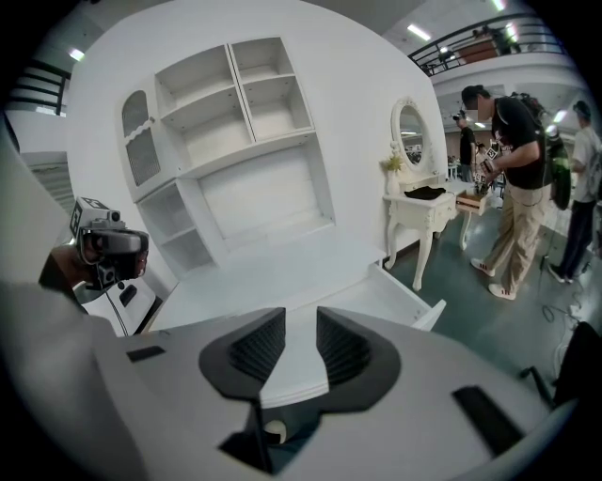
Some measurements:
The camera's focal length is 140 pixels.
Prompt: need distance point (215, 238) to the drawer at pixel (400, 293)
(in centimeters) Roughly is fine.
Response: Estimated: 92 centimeters.

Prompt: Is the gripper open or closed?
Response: It is open.

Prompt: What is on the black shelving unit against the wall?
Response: The shelving unit against the wall is white, not black, and its shelves look empty.

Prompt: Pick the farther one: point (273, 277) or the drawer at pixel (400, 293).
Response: Point (273, 277), I'd say.

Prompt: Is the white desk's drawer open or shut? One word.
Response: Open

